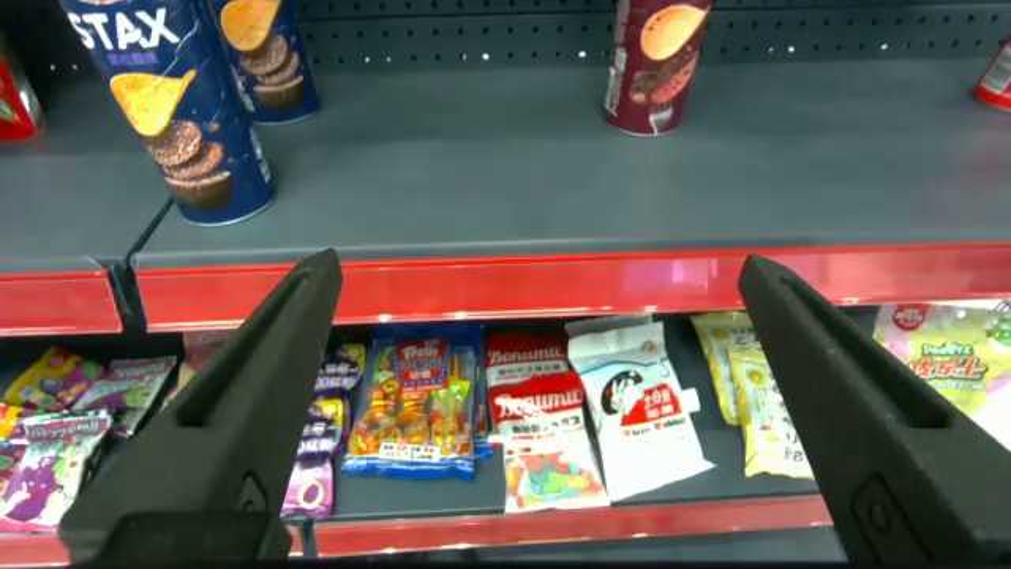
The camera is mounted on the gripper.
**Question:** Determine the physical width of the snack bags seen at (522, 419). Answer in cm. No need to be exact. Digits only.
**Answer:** 11

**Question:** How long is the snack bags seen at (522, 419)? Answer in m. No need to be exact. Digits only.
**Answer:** 0.17

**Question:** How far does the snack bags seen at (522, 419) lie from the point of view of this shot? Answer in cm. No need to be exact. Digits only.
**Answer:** 67

